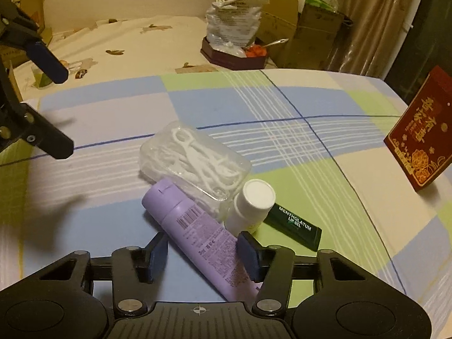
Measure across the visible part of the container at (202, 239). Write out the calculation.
Real span ≈ 3.3 cm
Edges: (187, 257), (222, 226)
Span in pixels = √((222 - 187)² + (257 - 226)²) = 47 px
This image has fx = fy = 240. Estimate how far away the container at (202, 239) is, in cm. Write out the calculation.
Depth = focal length · real span / span in pixels = 240 · 3.3 / 47 = 16.9 cm
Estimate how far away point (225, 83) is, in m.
0.319
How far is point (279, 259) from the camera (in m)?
0.086
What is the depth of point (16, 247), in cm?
14.8
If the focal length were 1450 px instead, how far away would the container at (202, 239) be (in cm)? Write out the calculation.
Depth = focal length · real span / span in pixels = 1450 · 3.3 / 47 = 101.8 cm
